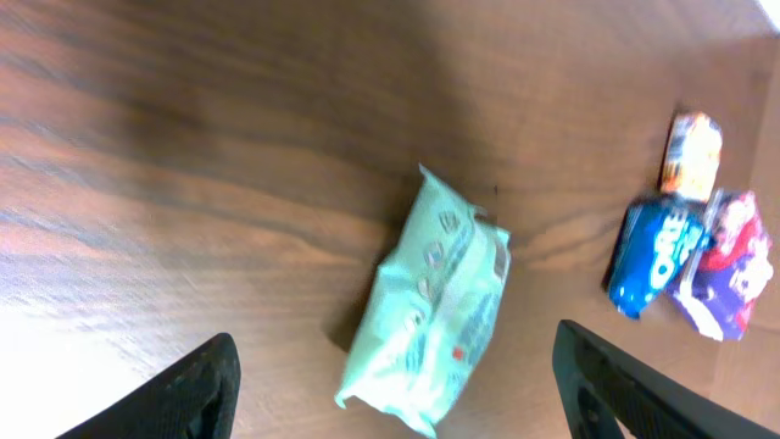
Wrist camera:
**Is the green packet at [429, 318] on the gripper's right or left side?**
My answer: right.

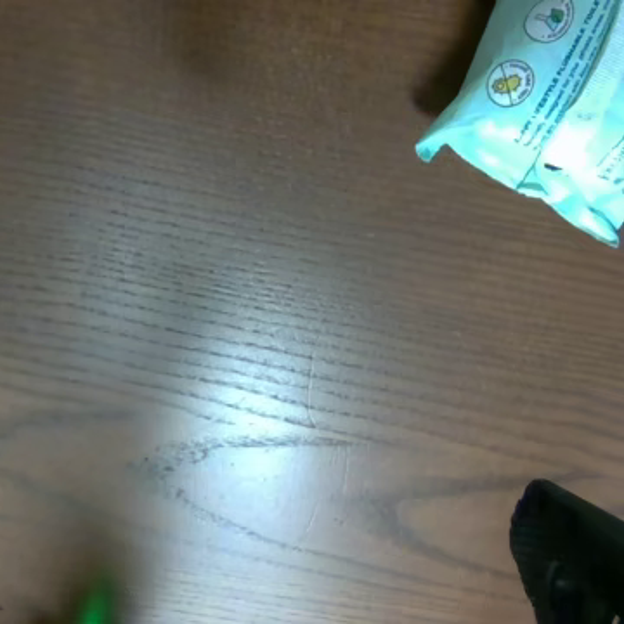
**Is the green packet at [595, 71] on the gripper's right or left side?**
My answer: right.

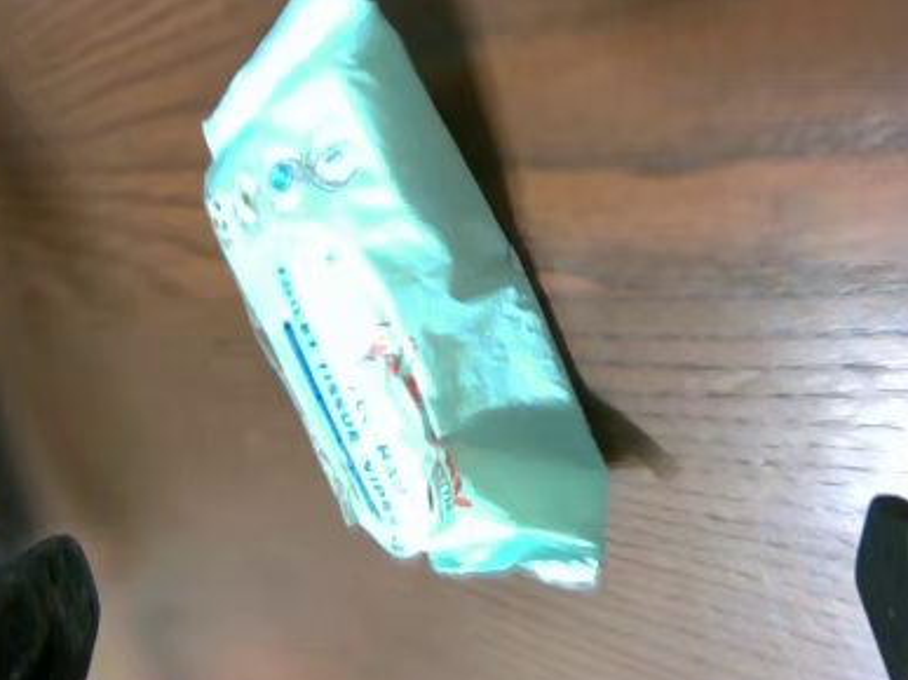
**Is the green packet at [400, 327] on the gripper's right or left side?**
My answer: left.

